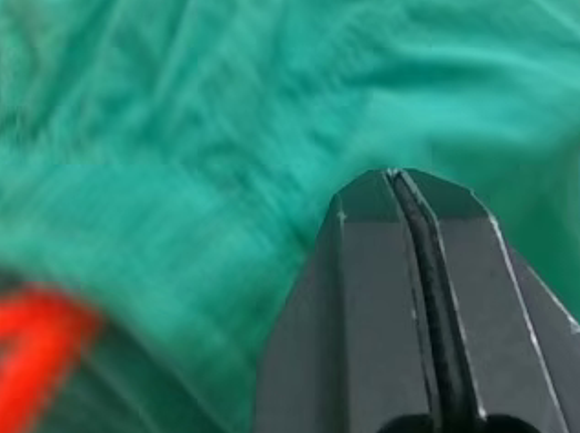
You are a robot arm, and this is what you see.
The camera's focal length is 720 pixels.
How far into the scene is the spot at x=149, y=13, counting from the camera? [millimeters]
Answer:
123 mm.
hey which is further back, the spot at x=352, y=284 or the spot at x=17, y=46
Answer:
The spot at x=17, y=46.
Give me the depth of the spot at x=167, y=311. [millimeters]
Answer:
89 mm.
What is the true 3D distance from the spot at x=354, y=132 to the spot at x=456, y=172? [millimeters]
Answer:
17 mm.
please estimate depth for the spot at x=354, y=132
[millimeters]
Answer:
112 mm.
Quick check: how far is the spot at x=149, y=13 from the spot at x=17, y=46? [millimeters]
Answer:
26 mm.
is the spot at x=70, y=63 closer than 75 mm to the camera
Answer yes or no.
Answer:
No.
